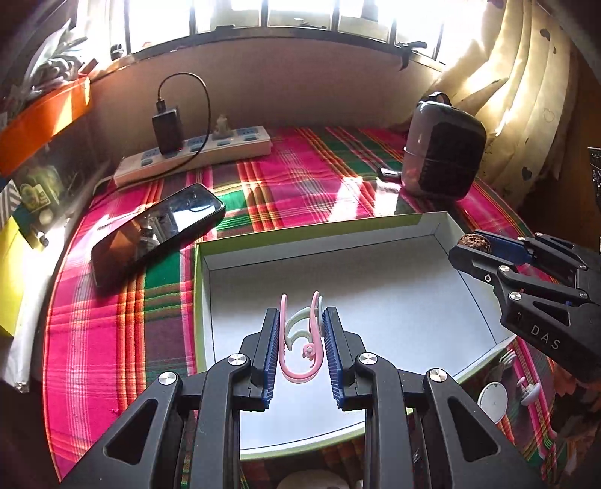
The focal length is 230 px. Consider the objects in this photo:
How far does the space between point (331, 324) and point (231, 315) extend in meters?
0.090

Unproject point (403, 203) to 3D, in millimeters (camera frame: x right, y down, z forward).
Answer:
(130, -66, 268)

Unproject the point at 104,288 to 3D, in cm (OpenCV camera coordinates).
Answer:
(-18.9, 3.2, 16.3)

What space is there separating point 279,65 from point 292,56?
1.30 inches

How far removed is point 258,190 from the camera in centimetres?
26.0

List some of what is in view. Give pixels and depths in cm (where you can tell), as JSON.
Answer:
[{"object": "walnut", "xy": [474, 240], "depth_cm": 13.4}, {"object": "power strip", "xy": [241, 145], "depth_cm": 30.0}, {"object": "dark phone", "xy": [157, 229], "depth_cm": 20.3}, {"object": "open shallow box", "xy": [301, 230], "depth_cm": 17.9}, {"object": "round white disc", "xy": [493, 398]}]

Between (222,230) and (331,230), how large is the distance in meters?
0.108

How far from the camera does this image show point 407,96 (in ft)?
1.356

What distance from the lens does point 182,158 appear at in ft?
0.923

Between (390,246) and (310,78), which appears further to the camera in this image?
(310,78)

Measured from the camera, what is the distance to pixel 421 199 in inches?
10.95

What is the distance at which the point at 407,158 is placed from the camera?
0.822 ft

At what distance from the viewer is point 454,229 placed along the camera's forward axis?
198 mm

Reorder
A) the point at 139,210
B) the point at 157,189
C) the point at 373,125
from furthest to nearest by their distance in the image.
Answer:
the point at 373,125 → the point at 157,189 → the point at 139,210

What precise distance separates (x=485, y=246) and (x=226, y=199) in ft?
0.843

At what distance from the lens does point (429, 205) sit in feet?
0.893

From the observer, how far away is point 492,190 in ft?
1.153

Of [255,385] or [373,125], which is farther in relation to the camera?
[373,125]
